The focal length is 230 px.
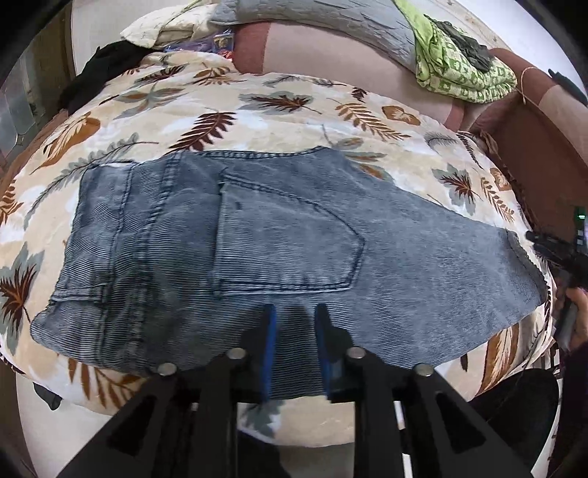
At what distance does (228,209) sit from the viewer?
0.152 metres

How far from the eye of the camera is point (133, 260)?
12.0cm

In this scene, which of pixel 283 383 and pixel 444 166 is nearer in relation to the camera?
pixel 283 383

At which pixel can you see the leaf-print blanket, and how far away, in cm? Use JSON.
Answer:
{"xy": [294, 110], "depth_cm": 34.1}

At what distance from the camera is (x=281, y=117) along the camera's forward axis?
317 mm

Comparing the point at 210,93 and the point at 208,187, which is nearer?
the point at 208,187

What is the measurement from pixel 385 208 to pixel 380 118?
307mm

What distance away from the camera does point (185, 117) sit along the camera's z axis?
0.274m

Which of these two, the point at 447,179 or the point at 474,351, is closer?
the point at 474,351

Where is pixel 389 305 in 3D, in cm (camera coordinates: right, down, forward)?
(7.8, 4.3, 16.7)

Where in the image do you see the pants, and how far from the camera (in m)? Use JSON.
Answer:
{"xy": [256, 235], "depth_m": 0.154}

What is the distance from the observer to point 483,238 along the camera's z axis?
0.257m

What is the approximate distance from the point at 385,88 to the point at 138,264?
721mm

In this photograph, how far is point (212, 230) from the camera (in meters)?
0.142

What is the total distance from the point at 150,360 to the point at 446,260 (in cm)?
28.6

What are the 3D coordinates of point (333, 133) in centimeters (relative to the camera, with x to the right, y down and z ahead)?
(6.3, -18.9, 31.8)

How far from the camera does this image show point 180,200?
0.151 metres

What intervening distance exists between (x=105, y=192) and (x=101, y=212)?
22 mm

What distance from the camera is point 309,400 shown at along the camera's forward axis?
14.2 cm
